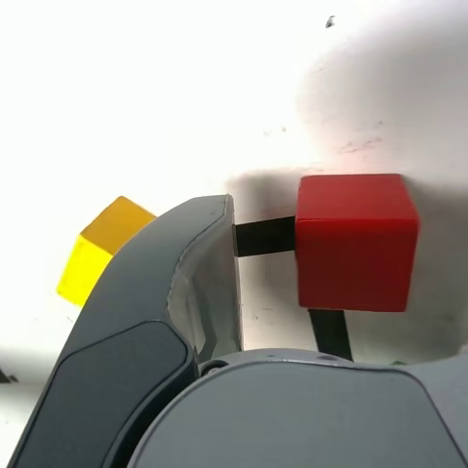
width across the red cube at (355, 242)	38 millimetres.
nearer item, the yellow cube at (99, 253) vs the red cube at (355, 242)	The red cube.
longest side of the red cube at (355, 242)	54 millimetres.
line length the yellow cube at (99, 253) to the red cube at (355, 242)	102 millimetres.
